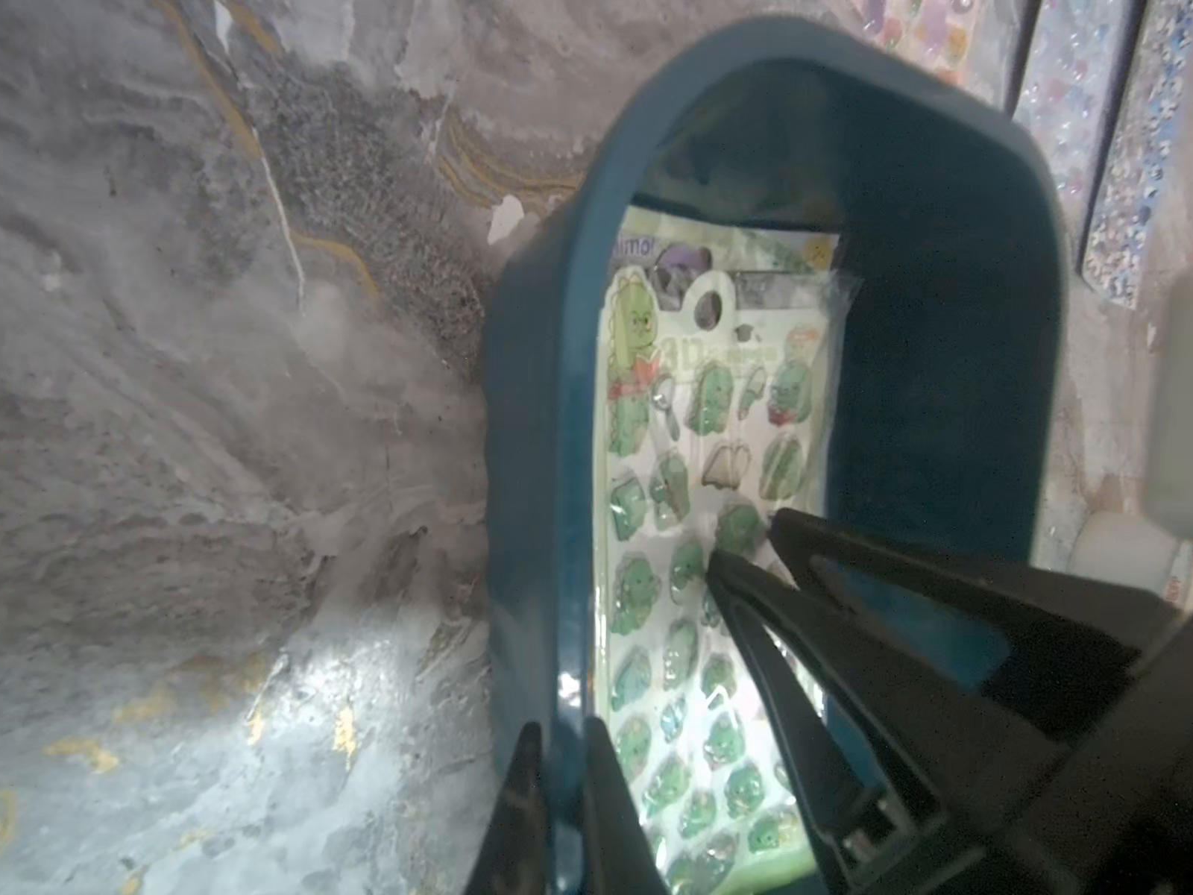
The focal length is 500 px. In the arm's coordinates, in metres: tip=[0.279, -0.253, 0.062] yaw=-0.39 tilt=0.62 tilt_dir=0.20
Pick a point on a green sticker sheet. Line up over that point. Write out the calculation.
Green sticker sheet: pixel (727, 303)
Going straight down, the gripper lands at: (474, 636)
Offset right in the image ≈ 0.071 m
Offset up in the image ≈ 0.084 m
Image right, in the arm's axes = (cos(yaw), sin(yaw)) = (cos(-0.39), sin(-0.39)) = (0.925, -0.380)
Image up, in the arm's axes = (-sin(yaw), cos(yaw)) = (0.380, 0.925)
Move = offset right × image right + offset up × image up = 0.071 × (0.925, -0.380) + 0.084 × (0.380, 0.925) = (0.098, 0.051) m
New position = tip + move = (0.279, -0.253) + (0.098, 0.051) = (0.377, -0.202) m
Length of the move = √(0.098² + 0.051²) = 0.110 m
Lined up before the move (within 0.02 m)? 0.110 ≥ 0.02, so no
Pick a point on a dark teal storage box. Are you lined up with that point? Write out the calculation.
Dark teal storage box: pixel (951, 418)
Going straight down, the gripper lands at: (474, 636)
Offset right in the image ≈ 0.132 m
Offset up in the image ≈ 0.053 m
Image right, in the arm's axes = (cos(yaw), sin(yaw)) = (cos(-0.39), sin(-0.39)) = (0.925, -0.380)
Image up, in the arm's axes = (-sin(yaw), cos(yaw)) = (0.380, 0.925)
Move = offset right × image right + offset up × image up = 0.132 × (0.925, -0.380) + 0.053 × (0.380, 0.925) = (0.142, -0.001) m
New position = tip + move = (0.279, -0.253) + (0.142, -0.001) = (0.421, -0.254) m
Length of the move = √(0.142² + (-0.001)²) = 0.142 m
Lined up (within 0.02 m)? 0.142 ≥ 0.02, so no
